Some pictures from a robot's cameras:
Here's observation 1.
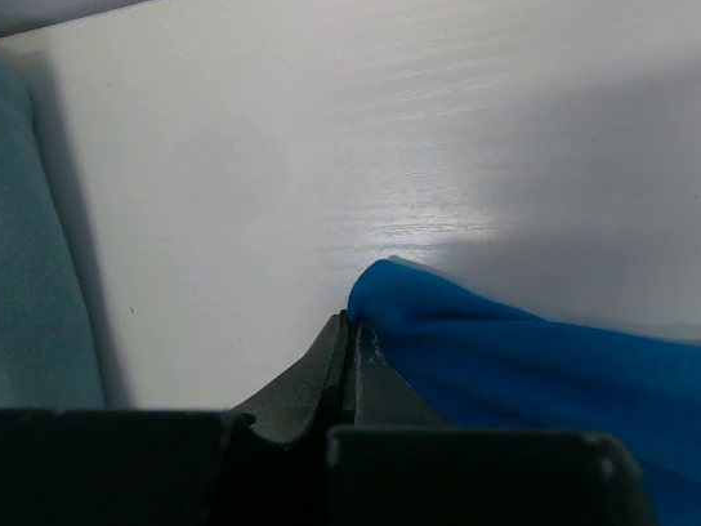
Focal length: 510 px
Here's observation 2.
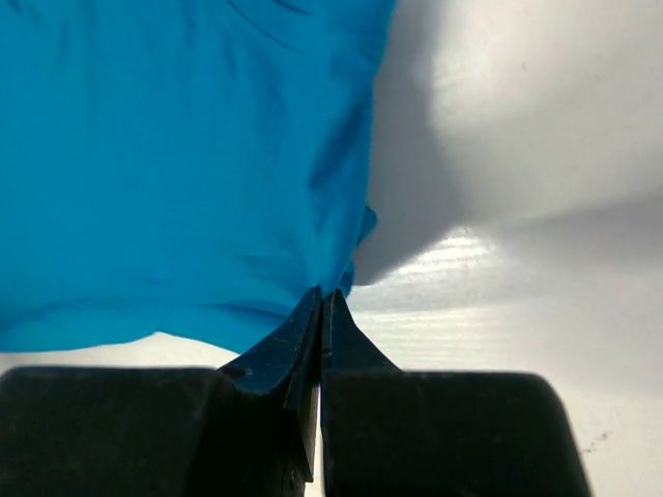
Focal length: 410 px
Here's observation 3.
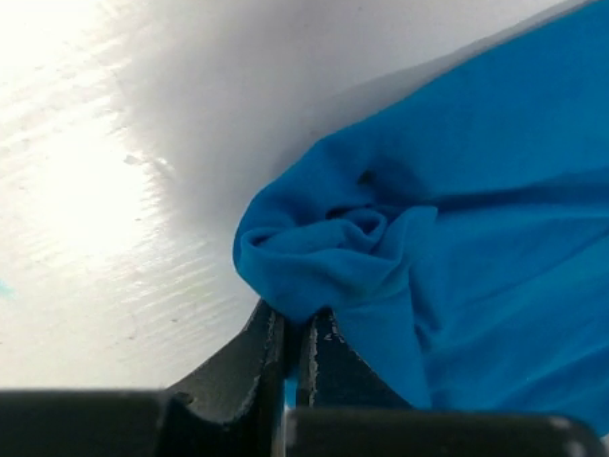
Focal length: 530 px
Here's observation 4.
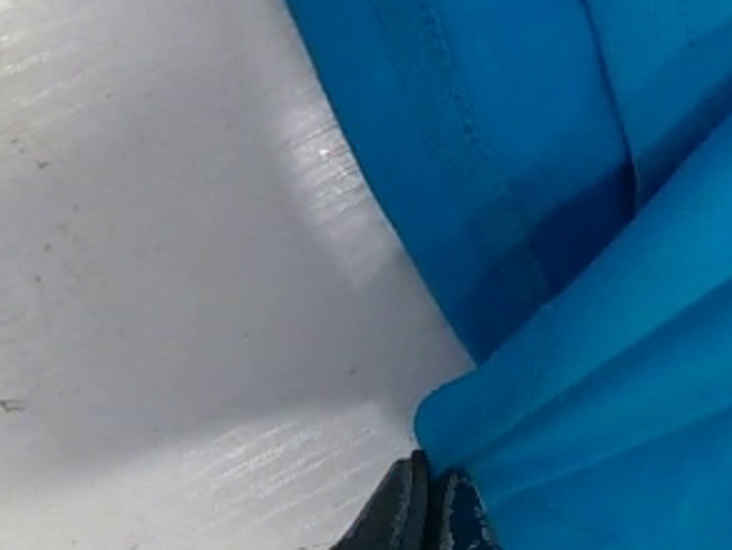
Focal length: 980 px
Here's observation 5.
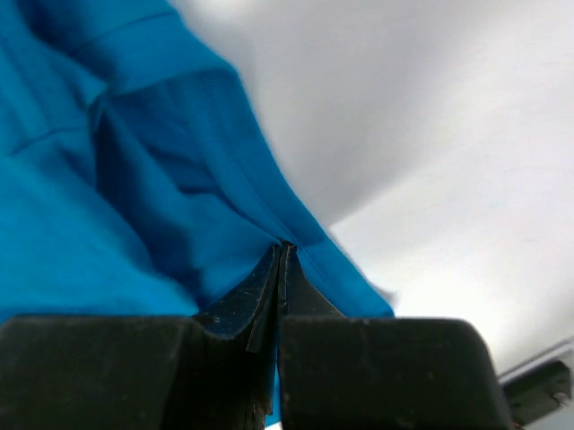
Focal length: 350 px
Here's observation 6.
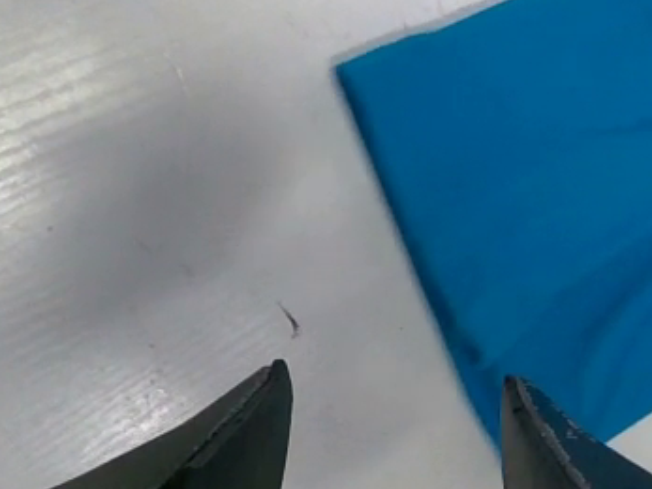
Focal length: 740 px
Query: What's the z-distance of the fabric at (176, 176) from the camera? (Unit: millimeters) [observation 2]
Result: approx. 228 millimeters
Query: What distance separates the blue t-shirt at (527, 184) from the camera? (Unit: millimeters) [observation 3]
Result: approx. 161 millimeters
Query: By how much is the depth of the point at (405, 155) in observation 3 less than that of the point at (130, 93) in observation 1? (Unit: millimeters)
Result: 23 millimeters
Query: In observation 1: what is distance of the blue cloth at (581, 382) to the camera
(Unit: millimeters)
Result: approx. 133 millimeters
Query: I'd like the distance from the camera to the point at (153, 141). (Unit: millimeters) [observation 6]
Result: approx. 245 millimeters
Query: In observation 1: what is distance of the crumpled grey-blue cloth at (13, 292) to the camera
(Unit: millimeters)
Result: approx. 162 millimeters
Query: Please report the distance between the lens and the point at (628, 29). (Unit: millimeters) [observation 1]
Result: approx. 125 millimeters
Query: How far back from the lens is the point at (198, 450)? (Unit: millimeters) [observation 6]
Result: approx. 100 millimeters
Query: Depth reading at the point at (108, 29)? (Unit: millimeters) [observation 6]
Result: approx. 238 millimeters
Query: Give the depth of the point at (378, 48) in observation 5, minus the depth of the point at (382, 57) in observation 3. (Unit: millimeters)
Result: -20 millimeters
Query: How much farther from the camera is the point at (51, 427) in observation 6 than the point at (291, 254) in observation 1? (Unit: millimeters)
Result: 86 millimeters
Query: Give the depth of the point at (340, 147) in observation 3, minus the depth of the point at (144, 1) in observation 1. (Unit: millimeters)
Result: -24 millimeters
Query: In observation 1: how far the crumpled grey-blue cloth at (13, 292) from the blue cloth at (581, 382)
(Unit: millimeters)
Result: approx. 172 millimeters
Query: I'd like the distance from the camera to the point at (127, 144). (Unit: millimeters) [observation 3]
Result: approx. 143 millimeters
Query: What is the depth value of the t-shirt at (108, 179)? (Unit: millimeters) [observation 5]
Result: approx. 125 millimeters
